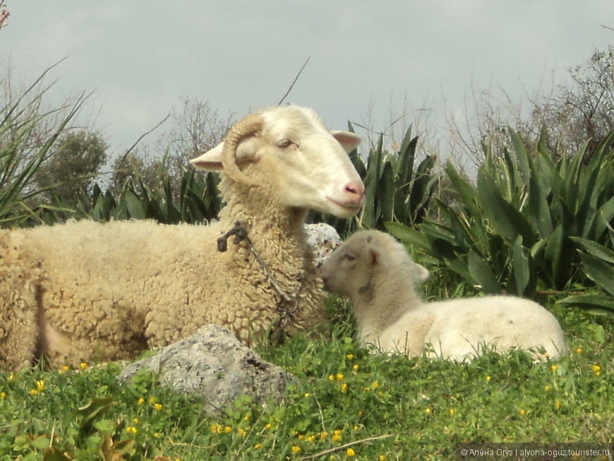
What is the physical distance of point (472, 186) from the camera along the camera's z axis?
16594mm

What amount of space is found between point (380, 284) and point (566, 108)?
3484 cm

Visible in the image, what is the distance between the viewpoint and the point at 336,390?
8.73 metres

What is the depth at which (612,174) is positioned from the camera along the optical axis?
14922mm

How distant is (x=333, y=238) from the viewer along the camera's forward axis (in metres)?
15.6

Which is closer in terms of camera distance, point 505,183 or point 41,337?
point 41,337

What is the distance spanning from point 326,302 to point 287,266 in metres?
2.81

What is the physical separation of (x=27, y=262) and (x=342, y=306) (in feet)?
12.7

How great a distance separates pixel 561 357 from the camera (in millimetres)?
9828

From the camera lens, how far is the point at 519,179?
16.6m

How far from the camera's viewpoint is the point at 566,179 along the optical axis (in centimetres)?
1475

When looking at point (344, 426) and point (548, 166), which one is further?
point (548, 166)

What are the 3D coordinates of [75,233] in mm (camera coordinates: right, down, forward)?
(-1445, 18, 11375)

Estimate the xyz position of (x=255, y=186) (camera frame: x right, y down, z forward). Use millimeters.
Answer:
(-320, -274, 11211)

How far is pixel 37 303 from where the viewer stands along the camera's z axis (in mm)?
10687

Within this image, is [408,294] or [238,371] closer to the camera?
[238,371]

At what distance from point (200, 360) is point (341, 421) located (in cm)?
88

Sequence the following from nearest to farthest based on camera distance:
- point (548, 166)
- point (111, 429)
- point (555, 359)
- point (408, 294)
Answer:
point (111, 429), point (555, 359), point (408, 294), point (548, 166)

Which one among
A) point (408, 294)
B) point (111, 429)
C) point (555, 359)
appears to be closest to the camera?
point (111, 429)

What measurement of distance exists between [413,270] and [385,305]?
398 millimetres

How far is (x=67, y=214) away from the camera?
19.6 m

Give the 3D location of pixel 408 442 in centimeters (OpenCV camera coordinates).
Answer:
(45, 93, 803)

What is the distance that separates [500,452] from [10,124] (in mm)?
8011
